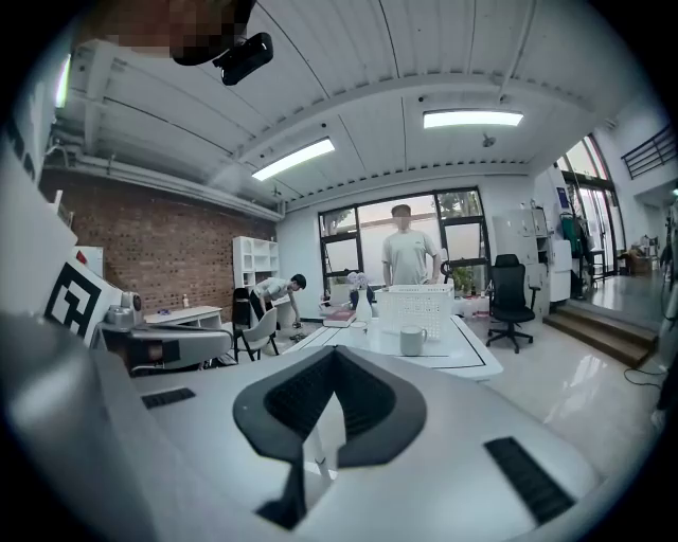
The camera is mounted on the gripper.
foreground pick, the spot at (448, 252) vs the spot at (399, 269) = The spot at (399, 269).
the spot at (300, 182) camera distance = 2.84 metres.
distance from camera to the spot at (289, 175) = 2.55 metres.
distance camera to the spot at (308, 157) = 1.68 metres.
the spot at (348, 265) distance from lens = 3.57 metres.
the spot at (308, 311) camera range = 3.55 metres.
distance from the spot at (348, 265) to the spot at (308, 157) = 2.34 metres.
